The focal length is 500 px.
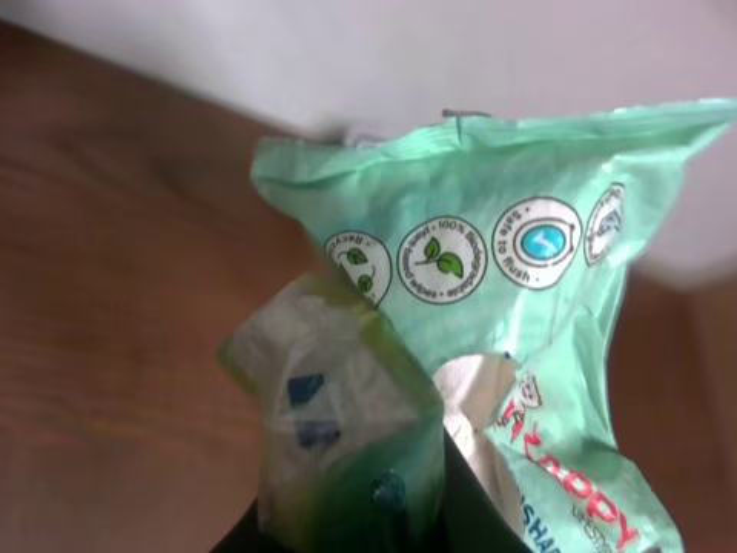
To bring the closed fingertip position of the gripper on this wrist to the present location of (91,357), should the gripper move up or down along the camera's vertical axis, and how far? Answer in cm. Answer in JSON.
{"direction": "down", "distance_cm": 3.1}

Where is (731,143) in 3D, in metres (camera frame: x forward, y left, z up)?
(0.597, -0.433, 0.158)

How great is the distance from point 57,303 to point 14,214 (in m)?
0.081

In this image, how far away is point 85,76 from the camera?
461 mm

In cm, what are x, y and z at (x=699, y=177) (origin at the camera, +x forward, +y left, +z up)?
(67.2, -44.4, 13.3)

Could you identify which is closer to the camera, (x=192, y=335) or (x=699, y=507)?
(x=192, y=335)

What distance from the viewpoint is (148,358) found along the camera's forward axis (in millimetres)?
416

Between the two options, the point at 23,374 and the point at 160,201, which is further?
the point at 160,201

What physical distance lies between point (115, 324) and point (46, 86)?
0.226 meters

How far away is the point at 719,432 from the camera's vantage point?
0.893 metres

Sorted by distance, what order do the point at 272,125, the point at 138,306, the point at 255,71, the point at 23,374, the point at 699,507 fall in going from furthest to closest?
the point at 699,507, the point at 272,125, the point at 255,71, the point at 138,306, the point at 23,374

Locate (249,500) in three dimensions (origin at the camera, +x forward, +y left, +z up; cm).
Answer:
(42.6, 10.3, -19.3)

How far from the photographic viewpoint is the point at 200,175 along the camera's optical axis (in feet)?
1.624

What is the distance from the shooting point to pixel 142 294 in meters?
0.429

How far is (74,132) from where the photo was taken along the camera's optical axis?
1.441ft

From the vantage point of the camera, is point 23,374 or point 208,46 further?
point 208,46

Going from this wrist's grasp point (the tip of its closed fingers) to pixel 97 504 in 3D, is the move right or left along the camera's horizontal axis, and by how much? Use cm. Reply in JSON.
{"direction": "left", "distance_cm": 20.1}

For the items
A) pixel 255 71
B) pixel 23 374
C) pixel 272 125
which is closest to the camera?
pixel 23 374

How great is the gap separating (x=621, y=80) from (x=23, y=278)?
57.3 cm

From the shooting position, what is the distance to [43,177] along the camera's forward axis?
41.4 centimetres

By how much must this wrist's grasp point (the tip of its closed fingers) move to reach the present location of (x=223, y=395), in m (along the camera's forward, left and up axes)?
(0.346, 0.127, -0.072)

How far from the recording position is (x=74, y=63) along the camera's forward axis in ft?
1.505

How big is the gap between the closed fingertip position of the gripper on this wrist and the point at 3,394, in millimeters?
374

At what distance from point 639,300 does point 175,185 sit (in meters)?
0.786

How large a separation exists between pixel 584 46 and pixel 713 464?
0.759m

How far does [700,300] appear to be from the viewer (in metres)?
0.973

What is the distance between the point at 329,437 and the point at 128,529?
390 mm
